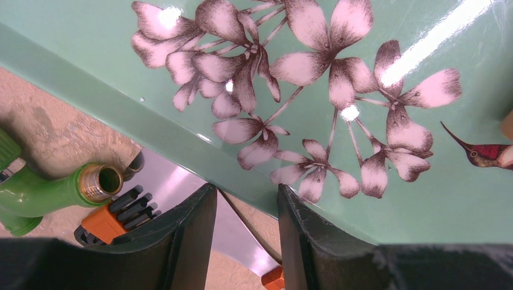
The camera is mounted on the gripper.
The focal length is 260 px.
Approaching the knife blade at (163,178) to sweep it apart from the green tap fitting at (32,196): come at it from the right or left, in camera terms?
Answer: left
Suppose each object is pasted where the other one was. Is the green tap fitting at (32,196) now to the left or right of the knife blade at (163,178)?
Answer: right
